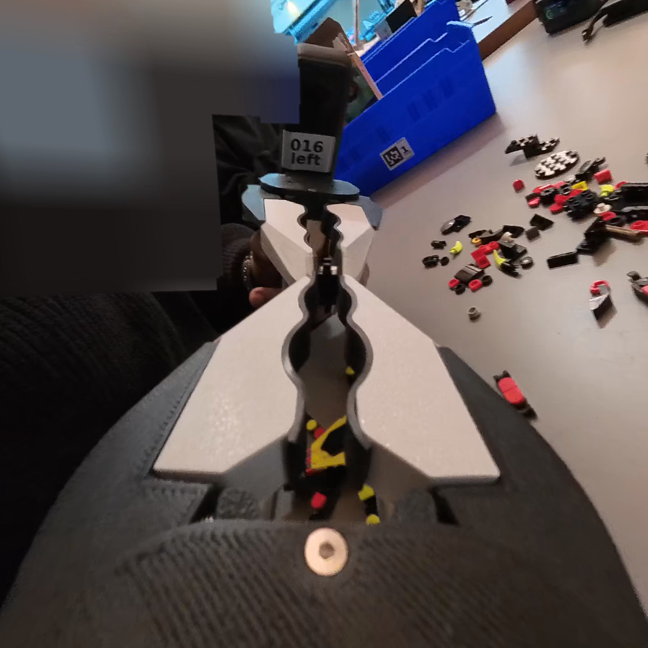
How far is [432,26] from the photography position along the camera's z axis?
66.2 cm

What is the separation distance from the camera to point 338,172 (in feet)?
1.685

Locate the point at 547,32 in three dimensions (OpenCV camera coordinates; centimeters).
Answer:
(33.7, -44.1, 50.7)

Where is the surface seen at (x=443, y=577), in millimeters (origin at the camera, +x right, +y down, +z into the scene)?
(16, 34, 49)

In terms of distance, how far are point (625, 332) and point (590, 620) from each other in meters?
0.168

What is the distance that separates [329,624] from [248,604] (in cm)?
1.0

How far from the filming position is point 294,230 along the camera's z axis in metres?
0.189

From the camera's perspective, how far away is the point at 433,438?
2.81 inches

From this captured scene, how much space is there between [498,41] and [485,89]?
373 millimetres

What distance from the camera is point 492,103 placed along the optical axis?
435 mm

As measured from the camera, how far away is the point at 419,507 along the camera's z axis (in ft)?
0.195

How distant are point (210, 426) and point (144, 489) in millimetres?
15

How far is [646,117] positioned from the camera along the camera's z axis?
0.255 m

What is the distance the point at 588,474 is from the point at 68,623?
0.168m

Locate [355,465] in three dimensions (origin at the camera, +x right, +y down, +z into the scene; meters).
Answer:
(0.007, 0.030, 0.079)

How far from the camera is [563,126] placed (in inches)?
12.70

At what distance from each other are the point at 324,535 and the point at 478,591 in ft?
0.070

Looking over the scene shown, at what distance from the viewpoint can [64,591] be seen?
0.052m
